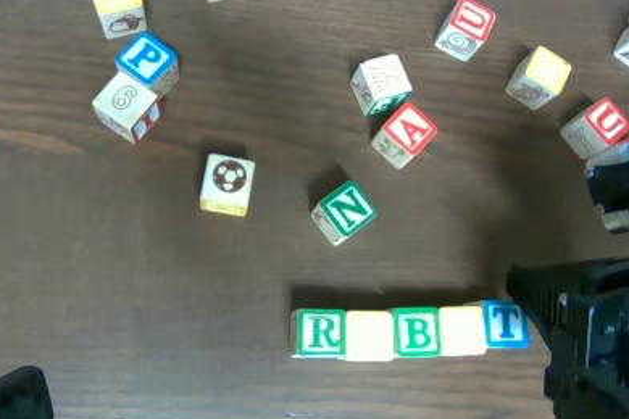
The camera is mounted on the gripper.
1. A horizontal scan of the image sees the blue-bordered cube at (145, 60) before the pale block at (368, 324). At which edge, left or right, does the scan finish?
right
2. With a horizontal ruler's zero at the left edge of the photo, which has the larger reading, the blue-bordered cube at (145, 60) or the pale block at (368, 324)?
the pale block
